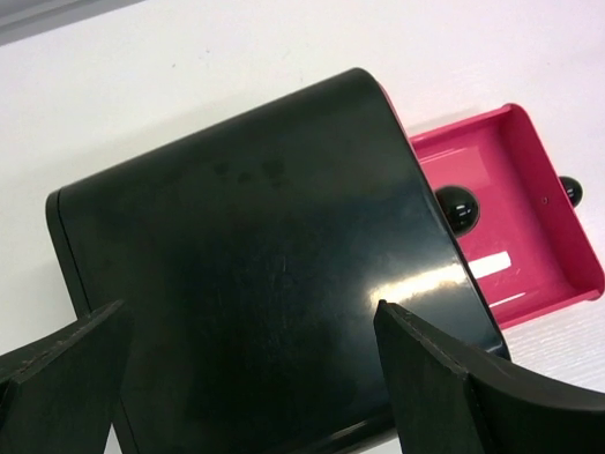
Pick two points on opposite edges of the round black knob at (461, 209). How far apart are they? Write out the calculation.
Physical span ≈ 2.5 cm
Edge pixels: (450, 186), (470, 228)
Span in the image = √((470 - 450)² + (228 - 186)²) = 47 px
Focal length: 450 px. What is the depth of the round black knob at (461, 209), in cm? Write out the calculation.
Depth = focal length × physical span / span in the image = 450 × 2.5 / 47 = 23.9 cm
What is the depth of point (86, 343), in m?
0.113
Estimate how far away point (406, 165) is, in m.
0.228
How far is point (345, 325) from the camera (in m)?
0.217
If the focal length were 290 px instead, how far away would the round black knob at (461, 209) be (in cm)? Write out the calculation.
Depth = focal length × physical span / span in the image = 290 × 2.5 / 47 = 15.4 cm
